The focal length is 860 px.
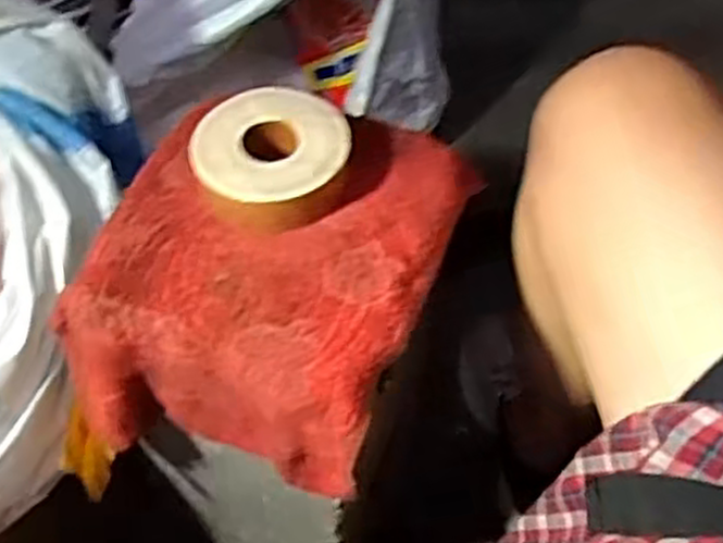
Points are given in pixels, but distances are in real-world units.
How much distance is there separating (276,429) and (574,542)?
0.624ft

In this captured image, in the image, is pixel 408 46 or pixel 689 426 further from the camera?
pixel 408 46

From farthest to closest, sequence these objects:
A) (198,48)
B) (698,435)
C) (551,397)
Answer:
(198,48)
(551,397)
(698,435)

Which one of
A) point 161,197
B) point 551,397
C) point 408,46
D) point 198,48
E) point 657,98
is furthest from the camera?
point 408,46

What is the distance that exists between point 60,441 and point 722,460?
1.387 ft

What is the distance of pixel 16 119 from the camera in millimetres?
652

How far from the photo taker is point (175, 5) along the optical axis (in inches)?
35.71

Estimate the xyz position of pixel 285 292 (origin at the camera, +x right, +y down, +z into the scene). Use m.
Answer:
(-0.047, 0.012, 0.511)

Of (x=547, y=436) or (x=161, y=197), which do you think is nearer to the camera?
(x=161, y=197)

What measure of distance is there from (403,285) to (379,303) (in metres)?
0.019

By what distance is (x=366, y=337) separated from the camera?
49.5 cm

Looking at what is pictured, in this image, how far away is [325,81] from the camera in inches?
43.49

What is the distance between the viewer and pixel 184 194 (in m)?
0.561

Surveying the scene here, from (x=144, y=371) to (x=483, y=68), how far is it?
3.060ft

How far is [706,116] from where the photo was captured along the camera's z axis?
0.482 meters

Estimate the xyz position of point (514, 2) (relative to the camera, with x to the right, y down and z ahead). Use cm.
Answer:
(23.2, -41.4, 135.4)

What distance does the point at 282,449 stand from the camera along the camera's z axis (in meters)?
0.526

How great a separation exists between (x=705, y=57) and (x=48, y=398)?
1195 mm

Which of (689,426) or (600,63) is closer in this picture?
(689,426)

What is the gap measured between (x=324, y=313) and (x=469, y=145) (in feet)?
2.521

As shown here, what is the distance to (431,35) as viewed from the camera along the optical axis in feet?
3.140

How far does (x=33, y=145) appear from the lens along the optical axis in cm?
65.6

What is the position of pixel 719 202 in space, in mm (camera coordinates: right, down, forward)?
(187, -36, 476)
